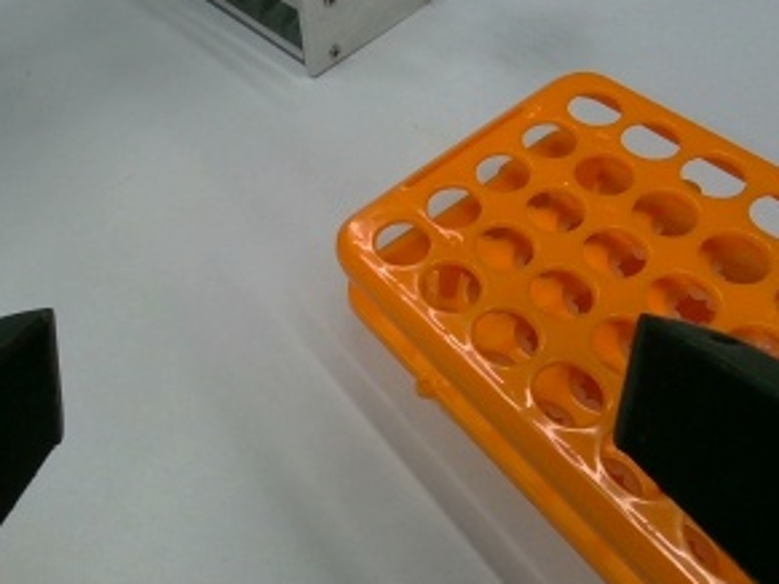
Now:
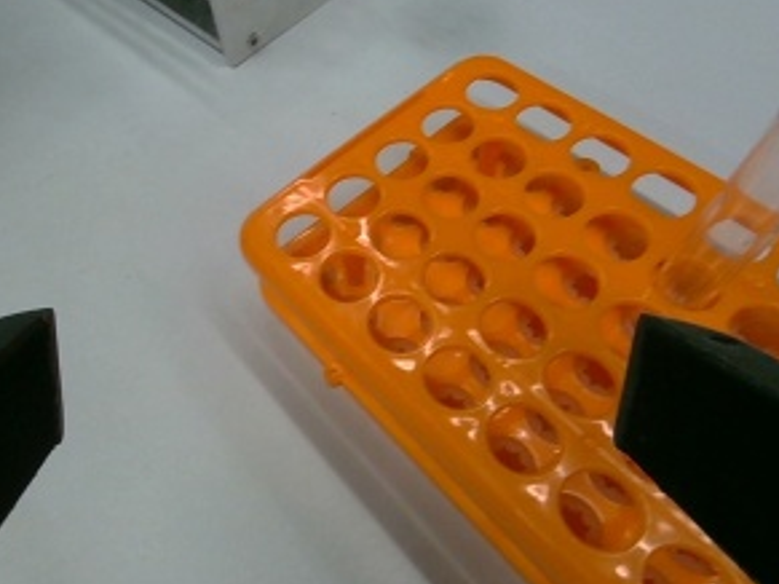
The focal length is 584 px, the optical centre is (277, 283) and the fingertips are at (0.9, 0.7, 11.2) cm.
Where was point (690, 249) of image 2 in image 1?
out of view
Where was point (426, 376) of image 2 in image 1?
[532, 391]
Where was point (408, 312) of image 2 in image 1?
[502, 326]
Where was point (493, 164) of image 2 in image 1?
[596, 181]
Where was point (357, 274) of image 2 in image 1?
[450, 286]
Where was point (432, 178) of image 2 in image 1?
[536, 191]
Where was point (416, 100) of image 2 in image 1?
[516, 114]
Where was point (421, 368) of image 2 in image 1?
[528, 383]
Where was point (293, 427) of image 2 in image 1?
[377, 437]
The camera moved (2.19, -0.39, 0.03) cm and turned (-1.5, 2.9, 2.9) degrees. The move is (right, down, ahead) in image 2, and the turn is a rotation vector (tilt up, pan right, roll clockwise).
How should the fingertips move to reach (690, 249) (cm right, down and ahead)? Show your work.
Same point in image 1: out of view, so can't triangulate
Estimated depth ≈ 14.7 cm
Right of the camera = (x - centre x) · depth / focal length = (690 - 277) · 14.7 / 584 = 10.4 cm
Down from the camera = (y - centre y) · depth / focal length = (249 - 283) · 14.7 / 584 = -0.9 cm
Offset = (right, down, depth) - fingertips = (10.4, -0.9, 14.7) - (0.9, 0.7, 11.2) = (9.5, -1.6, 3.5) cm
Would closing now pinch that exact spot? no
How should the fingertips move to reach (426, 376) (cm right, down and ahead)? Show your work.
Same point in image 1: (532, 391)
Lens distortion: small
Without the rotation = (532, 391) rotated by (1.5, -2.9, -2.9) degrees = (501, 361)
Disparity in x = 501 - 426 = 75 px
Pixels from centre = 501 - 277 = 224 px
Depth = (focal length · move right - pixels from centre · move ahead) / disparity = (584 · 2.19 - 224 · 0.03) / 75 = (1278.96 - 6.72) / 75 = 1272.24 / 75 = 17.0 cm
Right of the camera = (x - centre x) · depth / focal length = (426 - 277) · 17.0 / 584 = 4.3 cm
Down from the camera = (y - centre y) · depth / focal length = (376 - 283) · 17.0 / 584 = 2.7 cm
Offset = (right, down, depth) - fingertips = (4.3, 2.7, 17.0) - (0.9, 0.7, 11.2) = (3.4, 2.0, 5.8) cm
Would closing now pinch that exact spot? no
